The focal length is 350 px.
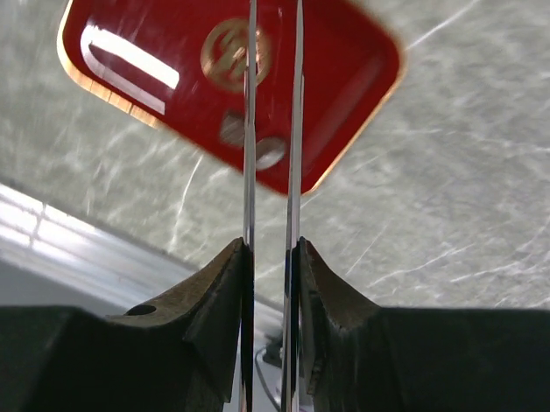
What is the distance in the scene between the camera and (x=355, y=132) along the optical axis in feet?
0.988

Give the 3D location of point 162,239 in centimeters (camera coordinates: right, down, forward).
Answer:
(-12.1, 3.6, 37.3)

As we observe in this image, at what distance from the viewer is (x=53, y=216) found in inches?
13.96

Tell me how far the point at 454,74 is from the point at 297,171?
16.2 centimetres

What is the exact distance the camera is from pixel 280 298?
1.374 feet

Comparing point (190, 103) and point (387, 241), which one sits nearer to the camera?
point (190, 103)

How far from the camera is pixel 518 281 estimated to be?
0.418 metres

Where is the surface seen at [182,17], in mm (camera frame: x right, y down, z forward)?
(-72, -148, 270)

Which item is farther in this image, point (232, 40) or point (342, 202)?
point (342, 202)

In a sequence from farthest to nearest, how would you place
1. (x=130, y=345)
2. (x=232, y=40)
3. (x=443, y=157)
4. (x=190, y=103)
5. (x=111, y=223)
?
(x=111, y=223), (x=443, y=157), (x=190, y=103), (x=232, y=40), (x=130, y=345)

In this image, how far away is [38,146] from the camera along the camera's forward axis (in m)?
0.320

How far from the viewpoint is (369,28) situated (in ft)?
0.889

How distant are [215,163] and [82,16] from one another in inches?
6.02

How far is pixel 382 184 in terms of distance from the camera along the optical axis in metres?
0.348

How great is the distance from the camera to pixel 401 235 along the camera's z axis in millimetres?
380

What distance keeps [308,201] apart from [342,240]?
0.063m

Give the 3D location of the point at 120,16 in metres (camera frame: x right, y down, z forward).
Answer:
(-0.120, -0.148, 0.268)

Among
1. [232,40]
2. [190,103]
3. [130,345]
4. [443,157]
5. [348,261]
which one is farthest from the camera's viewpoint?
[348,261]

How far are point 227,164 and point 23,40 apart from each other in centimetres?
18.8

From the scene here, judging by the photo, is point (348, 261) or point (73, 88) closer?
point (73, 88)

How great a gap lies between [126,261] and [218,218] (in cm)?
11.8

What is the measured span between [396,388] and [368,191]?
334mm

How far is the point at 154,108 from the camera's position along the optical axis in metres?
0.298
